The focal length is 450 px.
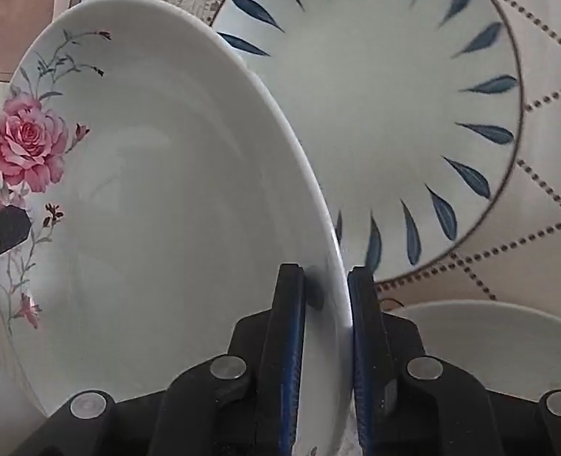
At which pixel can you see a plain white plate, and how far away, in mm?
[522, 350], 171 mm

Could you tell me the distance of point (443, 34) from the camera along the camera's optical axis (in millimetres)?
192

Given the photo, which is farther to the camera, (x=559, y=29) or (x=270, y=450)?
(x=559, y=29)

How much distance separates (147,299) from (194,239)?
0.142 feet

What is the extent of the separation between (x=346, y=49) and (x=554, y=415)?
210 millimetres

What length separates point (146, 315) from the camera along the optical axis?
186 mm

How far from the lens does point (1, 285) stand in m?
0.208

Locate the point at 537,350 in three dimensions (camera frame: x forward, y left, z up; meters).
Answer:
(0.166, -0.107, -0.056)

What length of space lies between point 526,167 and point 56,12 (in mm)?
449

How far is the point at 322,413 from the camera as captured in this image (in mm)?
116

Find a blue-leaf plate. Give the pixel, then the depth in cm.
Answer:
(385, 105), 22.3 cm

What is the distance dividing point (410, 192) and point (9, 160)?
202 millimetres

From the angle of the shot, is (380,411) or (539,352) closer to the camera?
(380,411)

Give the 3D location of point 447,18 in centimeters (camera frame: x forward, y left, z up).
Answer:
(18.7, -7.8, 9.7)

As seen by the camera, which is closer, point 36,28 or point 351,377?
point 351,377

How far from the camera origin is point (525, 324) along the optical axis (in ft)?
0.553

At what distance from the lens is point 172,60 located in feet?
0.448

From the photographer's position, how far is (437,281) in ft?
0.741

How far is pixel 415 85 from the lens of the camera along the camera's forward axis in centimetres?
21.0
